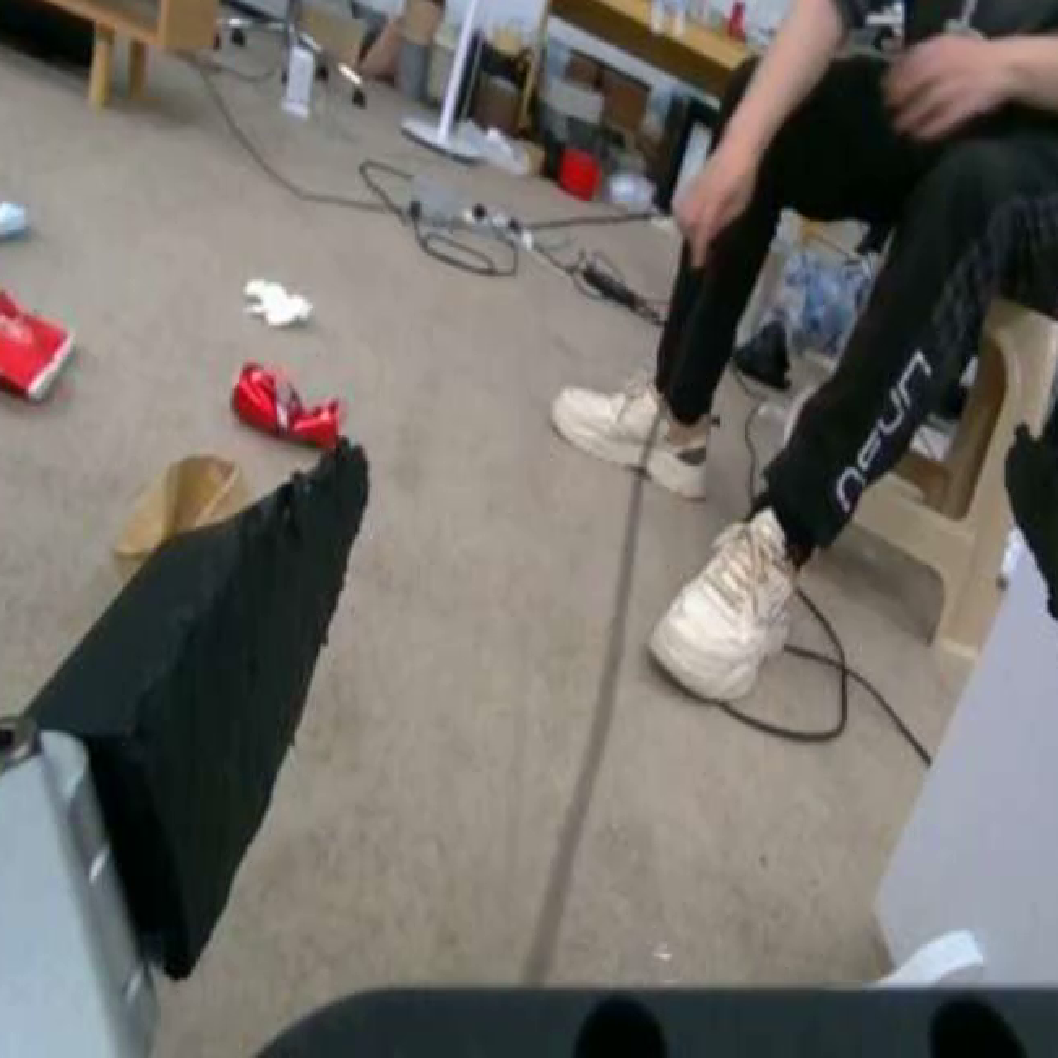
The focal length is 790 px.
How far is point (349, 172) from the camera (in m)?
2.286
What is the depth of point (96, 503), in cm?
76.1
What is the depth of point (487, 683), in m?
0.780
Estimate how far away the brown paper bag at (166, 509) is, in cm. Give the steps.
Actual span ≈ 11.8 cm
Opposite edges: (119, 537), (237, 469)
Apparent span = √((237 − 119)² + (537 − 469)²) = 136 px
Distance = focal length × actual span ÷ apparent span = 790 × 11.8 ÷ 136 = 68.5 cm
